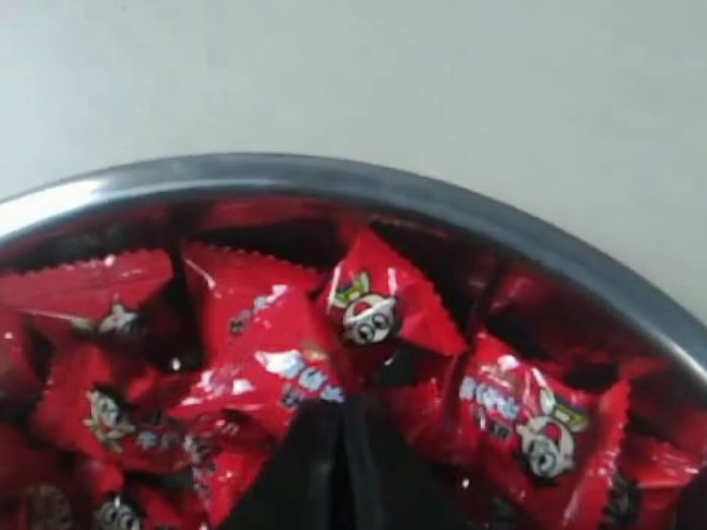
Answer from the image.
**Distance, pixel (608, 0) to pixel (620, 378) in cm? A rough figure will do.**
9

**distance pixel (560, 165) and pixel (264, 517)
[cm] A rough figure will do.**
12

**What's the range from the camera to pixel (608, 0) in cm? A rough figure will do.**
18

